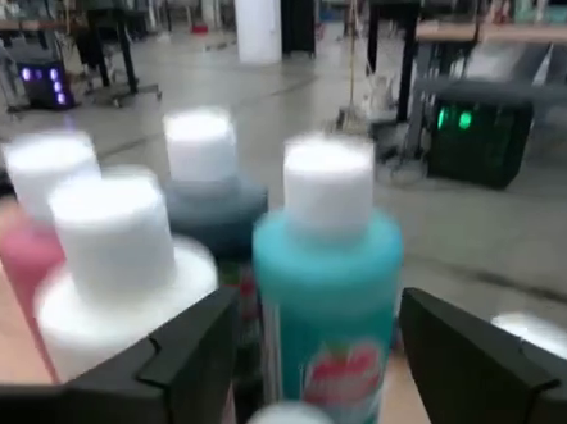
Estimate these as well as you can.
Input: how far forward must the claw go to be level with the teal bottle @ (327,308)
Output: 0.010 m.
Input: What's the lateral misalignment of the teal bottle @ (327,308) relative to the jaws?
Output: Right: 0.003 m.
